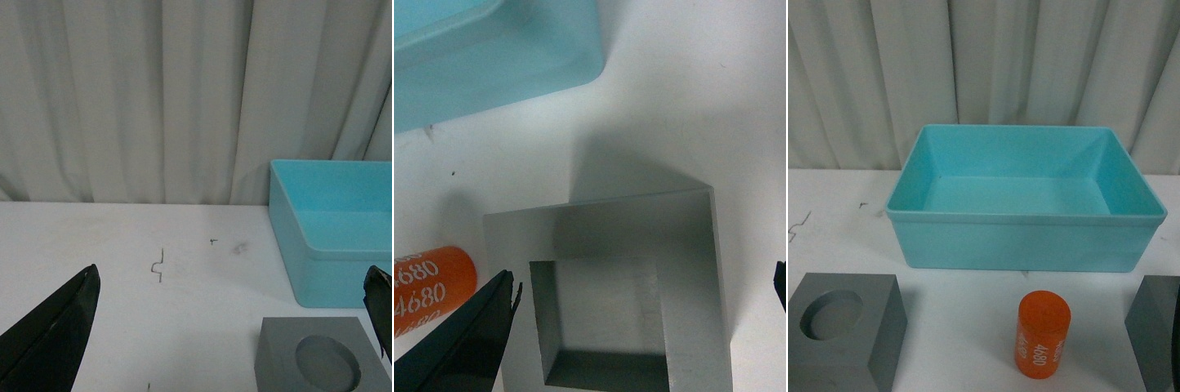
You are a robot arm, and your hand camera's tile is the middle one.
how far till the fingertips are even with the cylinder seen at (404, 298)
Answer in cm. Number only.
5.3

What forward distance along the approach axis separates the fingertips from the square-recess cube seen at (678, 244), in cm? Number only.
1.1

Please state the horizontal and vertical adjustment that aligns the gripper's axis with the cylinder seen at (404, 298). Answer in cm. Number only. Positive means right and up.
(-12.1, -6.9)

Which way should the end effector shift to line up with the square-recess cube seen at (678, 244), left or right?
right

